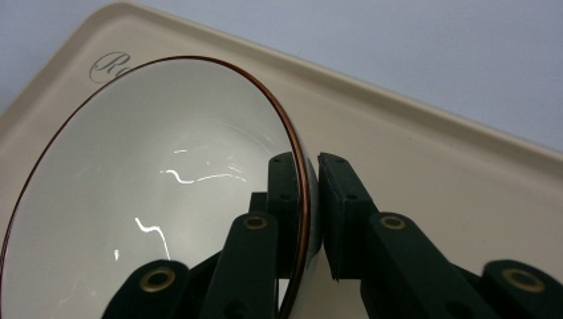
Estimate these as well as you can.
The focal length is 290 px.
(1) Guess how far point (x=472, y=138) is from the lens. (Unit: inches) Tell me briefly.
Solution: Roughly 5 inches from the viewpoint.
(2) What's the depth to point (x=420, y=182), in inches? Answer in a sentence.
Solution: It's 5 inches away.
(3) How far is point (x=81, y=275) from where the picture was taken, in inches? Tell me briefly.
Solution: Approximately 4 inches.
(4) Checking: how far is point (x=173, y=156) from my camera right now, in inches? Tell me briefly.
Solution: 5 inches.
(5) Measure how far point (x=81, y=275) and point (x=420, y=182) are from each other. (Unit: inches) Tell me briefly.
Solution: About 6 inches, straight-line.
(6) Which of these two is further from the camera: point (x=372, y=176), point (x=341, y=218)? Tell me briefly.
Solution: Point (x=372, y=176), I'd say.
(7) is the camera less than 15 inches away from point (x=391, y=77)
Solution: yep
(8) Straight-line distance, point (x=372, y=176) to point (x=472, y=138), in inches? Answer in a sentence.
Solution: I get 2 inches.
